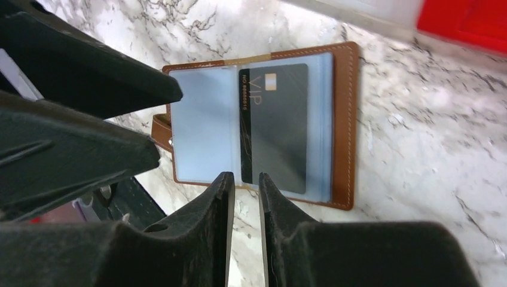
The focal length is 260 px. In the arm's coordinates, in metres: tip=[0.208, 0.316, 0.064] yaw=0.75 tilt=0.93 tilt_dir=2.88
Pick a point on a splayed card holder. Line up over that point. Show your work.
Splayed card holder: pixel (261, 119)
Spot straight below the gripper: (281, 165)
Offset right in the image ≈ -0.015 m
Offset up in the image ≈ 0.032 m
Image right, in the arm's axes = (cos(yaw), sin(yaw)) = (cos(0.75), sin(0.75)) = (0.732, 0.682)
Image up, in the arm's axes = (-sin(yaw), cos(yaw)) = (-0.682, 0.732)
Move = offset right × image right + offset up × image up = -0.015 × (0.732, 0.682) + 0.032 × (-0.682, 0.732) = (-0.033, 0.013) m
Goal = tip + move = (0.208, 0.316) + (-0.033, 0.013) = (0.175, 0.329) m
Distance to move = √((-0.033)² + 0.013²) = 0.035 m
Lined up before moving (within 0.02 m)? 0.035 ≥ 0.02, so no
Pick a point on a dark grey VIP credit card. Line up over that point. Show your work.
Dark grey VIP credit card: pixel (273, 86)
Spot straight below the gripper: (281, 165)
Offset right in the image ≈ -0.005 m
Offset up in the image ≈ 0.054 m
Image right, in the arm's axes = (cos(yaw), sin(yaw)) = (cos(0.75), sin(0.75)) = (0.732, 0.682)
Image up, in the arm's axes = (-sin(yaw), cos(yaw)) = (-0.682, 0.732)
Move = offset right × image right + offset up × image up = -0.005 × (0.732, 0.682) + 0.054 × (-0.682, 0.732) = (-0.040, 0.036) m
Goal = tip + move = (0.208, 0.316) + (-0.040, 0.036) = (0.168, 0.352) m
Distance to move = √((-0.040)² + 0.036²) = 0.054 m
Lined up before moving (within 0.02 m)? 0.054 ≥ 0.02, so no
